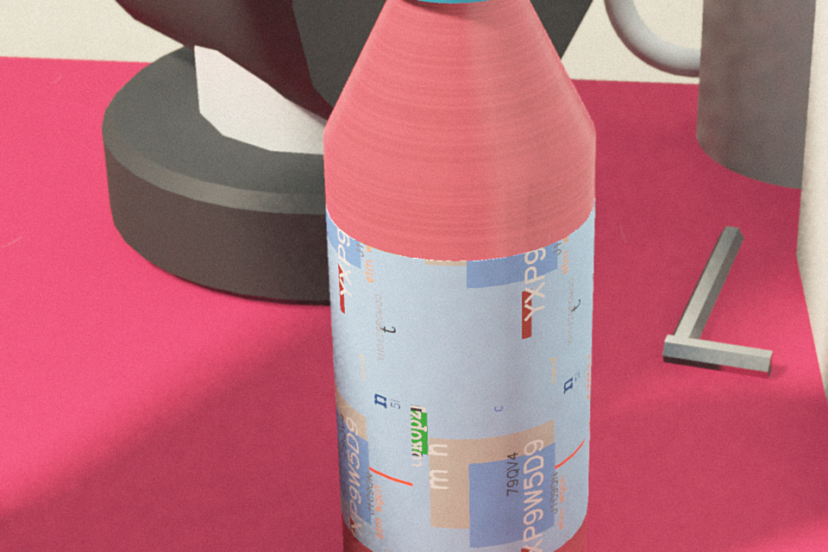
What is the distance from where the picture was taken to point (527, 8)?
1.261 feet

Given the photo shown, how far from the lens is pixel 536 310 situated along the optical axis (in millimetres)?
394

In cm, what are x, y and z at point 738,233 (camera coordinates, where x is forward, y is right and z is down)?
(57.6, 9.5, -1.3)

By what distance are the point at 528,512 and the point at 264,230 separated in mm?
155

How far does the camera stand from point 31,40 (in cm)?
102.3

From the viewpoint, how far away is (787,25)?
1.940ft

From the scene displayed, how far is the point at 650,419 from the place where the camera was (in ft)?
1.64

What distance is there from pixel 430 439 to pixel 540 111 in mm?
73

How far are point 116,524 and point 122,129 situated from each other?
15.5 centimetres

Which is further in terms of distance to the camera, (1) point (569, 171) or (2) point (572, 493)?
(2) point (572, 493)

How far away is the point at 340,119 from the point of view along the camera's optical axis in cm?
39.2

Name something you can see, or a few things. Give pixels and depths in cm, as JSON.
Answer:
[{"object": "hex key", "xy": [698, 316], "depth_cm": 53.2}]

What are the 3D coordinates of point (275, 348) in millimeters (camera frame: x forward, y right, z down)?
(535, -38, 20)

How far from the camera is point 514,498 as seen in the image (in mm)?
413

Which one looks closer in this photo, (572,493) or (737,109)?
(572,493)

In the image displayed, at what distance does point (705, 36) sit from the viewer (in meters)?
0.63

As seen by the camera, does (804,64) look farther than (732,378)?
Yes

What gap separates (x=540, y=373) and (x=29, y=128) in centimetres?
31.7
